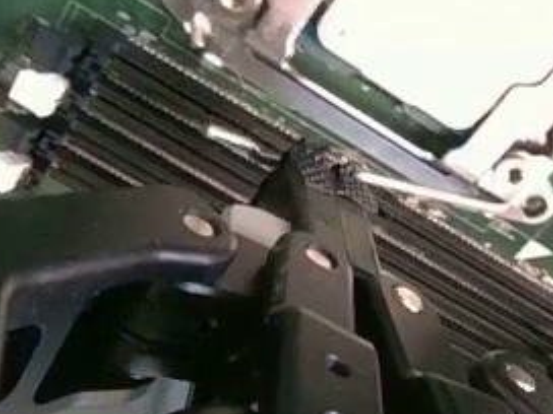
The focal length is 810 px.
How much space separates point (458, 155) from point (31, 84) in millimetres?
88

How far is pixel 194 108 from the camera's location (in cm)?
17.3

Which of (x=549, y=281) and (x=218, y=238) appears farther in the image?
(x=549, y=281)

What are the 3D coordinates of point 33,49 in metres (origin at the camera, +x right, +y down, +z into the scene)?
(-0.046, -0.030, 0.152)

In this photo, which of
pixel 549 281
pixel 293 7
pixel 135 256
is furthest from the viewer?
pixel 549 281

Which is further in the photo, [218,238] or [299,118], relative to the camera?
[299,118]

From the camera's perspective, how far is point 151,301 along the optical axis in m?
0.11

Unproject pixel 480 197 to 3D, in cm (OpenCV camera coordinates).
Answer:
(4.6, -0.2, 18.3)

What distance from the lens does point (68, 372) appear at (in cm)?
10.2

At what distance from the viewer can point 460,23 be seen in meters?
0.16

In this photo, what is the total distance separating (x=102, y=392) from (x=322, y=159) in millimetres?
67

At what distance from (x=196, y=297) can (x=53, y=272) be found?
24 mm

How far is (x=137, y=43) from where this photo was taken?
0.17 metres

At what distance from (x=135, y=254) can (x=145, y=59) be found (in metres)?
0.08

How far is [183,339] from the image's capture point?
0.11 m

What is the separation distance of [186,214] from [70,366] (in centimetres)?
2.6

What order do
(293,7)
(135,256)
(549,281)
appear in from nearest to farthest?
(135,256) < (293,7) < (549,281)

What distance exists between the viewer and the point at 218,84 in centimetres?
17.2

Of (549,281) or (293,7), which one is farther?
(549,281)

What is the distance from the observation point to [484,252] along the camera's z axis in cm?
19.1

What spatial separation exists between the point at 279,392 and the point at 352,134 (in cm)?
10.1

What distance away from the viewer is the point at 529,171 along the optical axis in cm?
17.3

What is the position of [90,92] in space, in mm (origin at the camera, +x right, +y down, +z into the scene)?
(-38, -23, 165)
